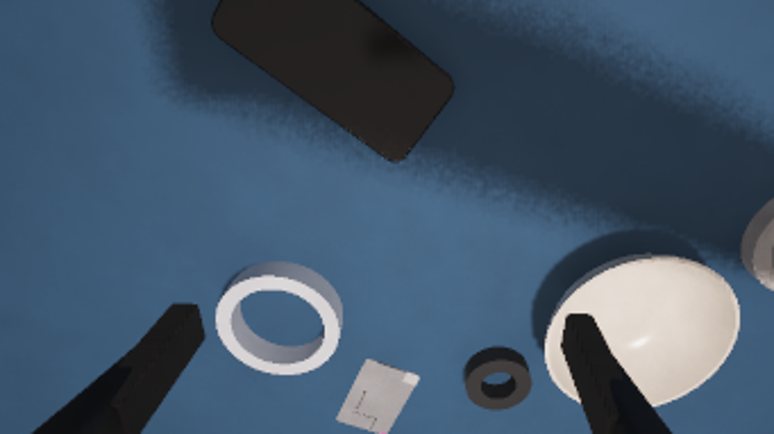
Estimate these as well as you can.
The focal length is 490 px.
> find the forward offset of the phone from the fingertips along the gripper's axis
248 mm
> Advance the TCP 480 mm along its approach direction: would it remain short of the card? Answer yes or no.
no
> What forward advance puts the fingertips level with the bowl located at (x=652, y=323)?
263 mm
> Check the distance from my fingertips to the roll of tape located at (x=498, y=391).
368 mm
> From the wrist camera, does the phone show up left or right of the gripper?
left
> Please estimate how far the roll of tape located at (x=262, y=348) lies ahead of the gripper tips along its pointing axis.
249 mm
> gripper to the card: go left or go right?
left
> sideways and vertical correction to aim the gripper at the roll of tape located at (x=262, y=348)?
137 mm to the left and 199 mm down
